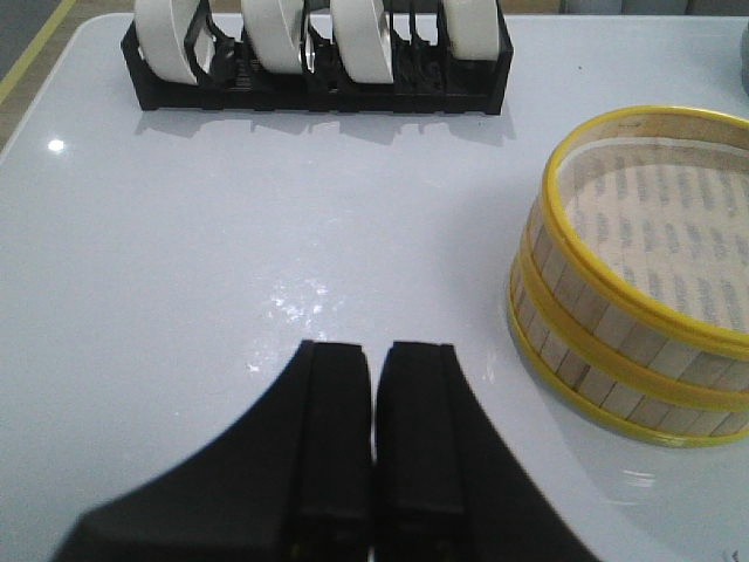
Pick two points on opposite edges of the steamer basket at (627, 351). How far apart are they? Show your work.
Physical span: about 22.4 cm
Opposite edges: (629, 108), (629, 433)
Span in pixels = 433 - 108 = 325 px
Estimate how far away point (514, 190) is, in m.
0.569
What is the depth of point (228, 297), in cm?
47.3
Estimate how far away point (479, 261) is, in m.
0.508
